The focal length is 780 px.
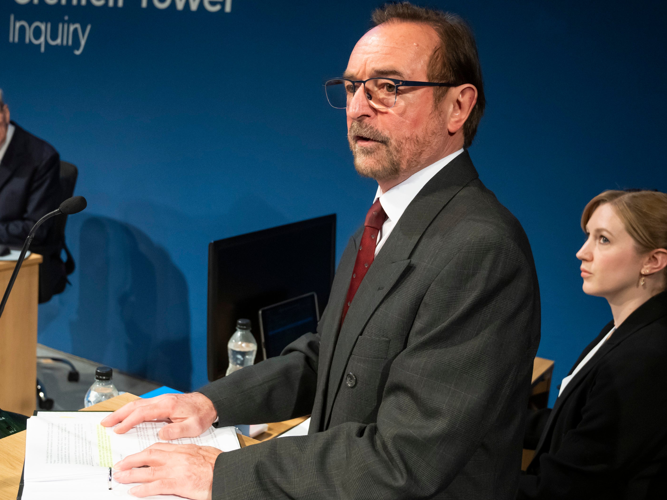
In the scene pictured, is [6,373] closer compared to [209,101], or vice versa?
[6,373]

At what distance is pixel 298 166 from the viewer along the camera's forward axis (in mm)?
3842

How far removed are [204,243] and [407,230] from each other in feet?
10.2

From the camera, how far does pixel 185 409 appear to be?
4.27 ft

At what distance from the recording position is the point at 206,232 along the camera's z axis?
4.19 metres

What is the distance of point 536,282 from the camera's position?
44.8 inches

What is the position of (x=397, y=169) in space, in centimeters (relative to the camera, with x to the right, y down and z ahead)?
(10, -13, 125)

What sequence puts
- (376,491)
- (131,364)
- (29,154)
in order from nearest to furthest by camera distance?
1. (376,491)
2. (29,154)
3. (131,364)

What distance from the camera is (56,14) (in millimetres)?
4502

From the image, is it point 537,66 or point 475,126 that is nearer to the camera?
point 475,126

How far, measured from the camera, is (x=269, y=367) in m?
1.42

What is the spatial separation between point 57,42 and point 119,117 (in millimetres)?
654

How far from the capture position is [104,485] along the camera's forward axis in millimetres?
1103

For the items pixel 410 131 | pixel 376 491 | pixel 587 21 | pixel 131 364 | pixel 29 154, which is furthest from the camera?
pixel 131 364

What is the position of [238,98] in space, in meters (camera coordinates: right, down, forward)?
(-0.49, -0.77, 3.97)

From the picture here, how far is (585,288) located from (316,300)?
78 centimetres

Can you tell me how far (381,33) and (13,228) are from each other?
296cm

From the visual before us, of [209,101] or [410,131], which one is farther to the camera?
[209,101]

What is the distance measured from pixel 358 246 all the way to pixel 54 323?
13.0ft

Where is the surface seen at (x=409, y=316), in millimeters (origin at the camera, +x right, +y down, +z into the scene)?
(108, 94, 1117)

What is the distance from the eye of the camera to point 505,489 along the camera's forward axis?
3.91 ft

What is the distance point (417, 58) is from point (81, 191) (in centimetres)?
376

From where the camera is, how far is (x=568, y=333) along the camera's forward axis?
3340 millimetres
